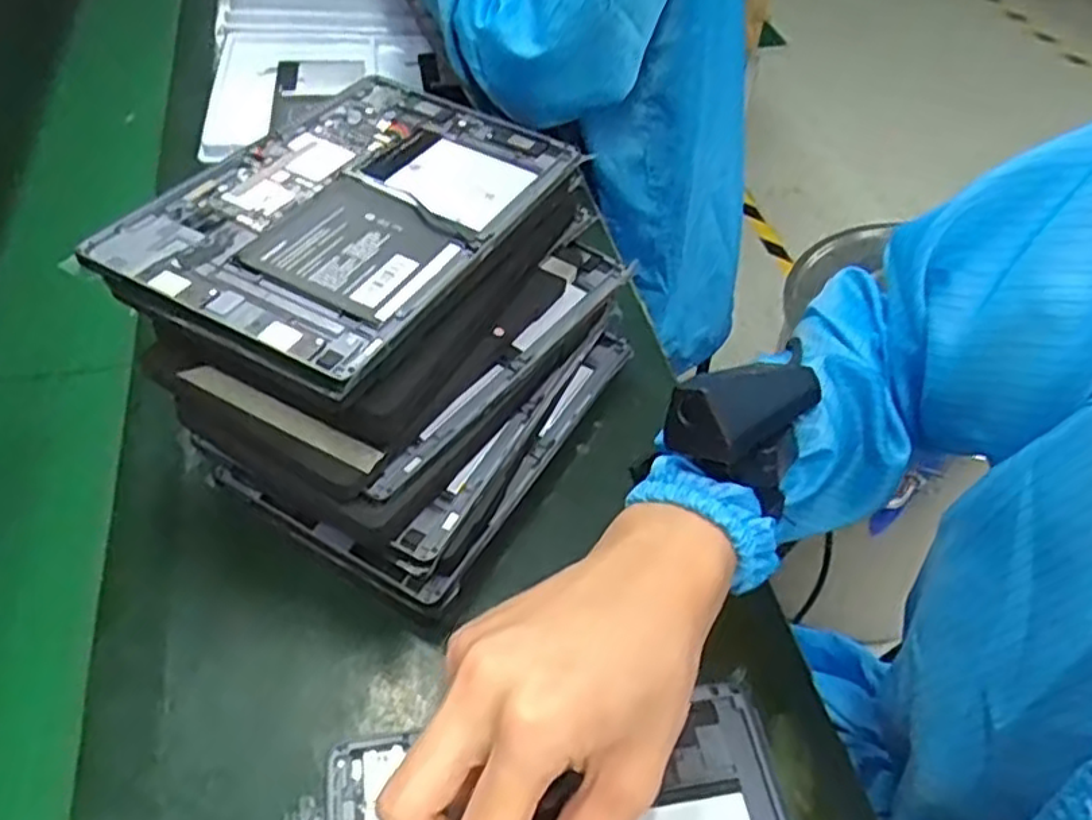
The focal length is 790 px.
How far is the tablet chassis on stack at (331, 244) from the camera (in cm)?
46.6
